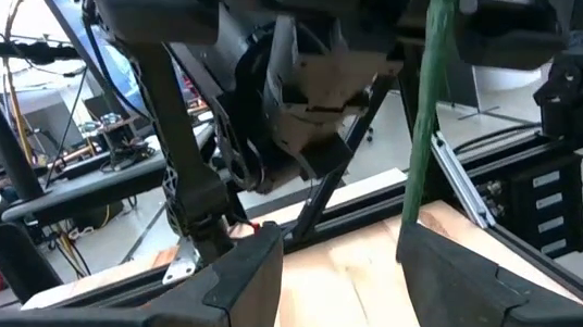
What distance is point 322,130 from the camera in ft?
0.70

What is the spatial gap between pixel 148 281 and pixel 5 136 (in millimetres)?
573

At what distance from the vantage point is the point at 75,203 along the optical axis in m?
0.84

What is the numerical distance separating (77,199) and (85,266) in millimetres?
347

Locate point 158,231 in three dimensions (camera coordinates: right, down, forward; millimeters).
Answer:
(-1231, 637, 3312)

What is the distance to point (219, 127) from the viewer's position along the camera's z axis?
27.0 cm

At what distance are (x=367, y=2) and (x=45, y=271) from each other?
159.9 cm

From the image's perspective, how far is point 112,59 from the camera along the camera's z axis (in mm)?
816

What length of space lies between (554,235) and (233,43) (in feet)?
2.03

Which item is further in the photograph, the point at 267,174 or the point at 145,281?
the point at 145,281

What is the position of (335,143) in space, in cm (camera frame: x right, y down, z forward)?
(3.1, -1.4, 24.8)

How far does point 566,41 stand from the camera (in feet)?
0.48

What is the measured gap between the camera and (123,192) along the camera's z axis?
2.772 ft

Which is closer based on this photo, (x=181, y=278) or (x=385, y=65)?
(x=385, y=65)

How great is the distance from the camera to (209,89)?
0.28 meters

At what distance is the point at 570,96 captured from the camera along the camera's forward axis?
0.52 m

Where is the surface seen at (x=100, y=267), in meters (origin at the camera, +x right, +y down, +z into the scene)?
(-1.546, 0.849, 2.903)

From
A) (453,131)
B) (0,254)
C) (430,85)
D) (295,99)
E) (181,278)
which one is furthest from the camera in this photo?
(453,131)

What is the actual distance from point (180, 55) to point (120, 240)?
138.40 inches

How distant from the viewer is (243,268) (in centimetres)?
7.3

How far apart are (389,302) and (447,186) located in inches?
9.02

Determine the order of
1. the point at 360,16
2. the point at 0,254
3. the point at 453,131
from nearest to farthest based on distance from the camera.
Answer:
1. the point at 360,16
2. the point at 0,254
3. the point at 453,131

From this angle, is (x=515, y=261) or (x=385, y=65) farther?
(x=515, y=261)
